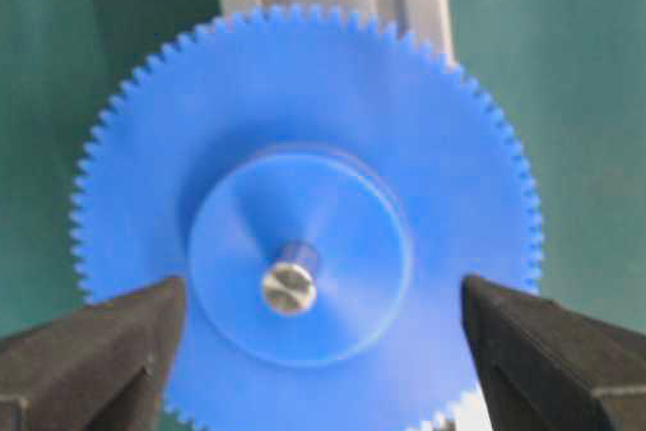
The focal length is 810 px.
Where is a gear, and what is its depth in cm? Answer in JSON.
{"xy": [371, 119], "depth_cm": 20.2}
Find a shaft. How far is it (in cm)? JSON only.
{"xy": [291, 286], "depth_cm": 18.8}
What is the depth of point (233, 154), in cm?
20.5
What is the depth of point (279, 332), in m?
0.209
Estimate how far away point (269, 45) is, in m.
0.199
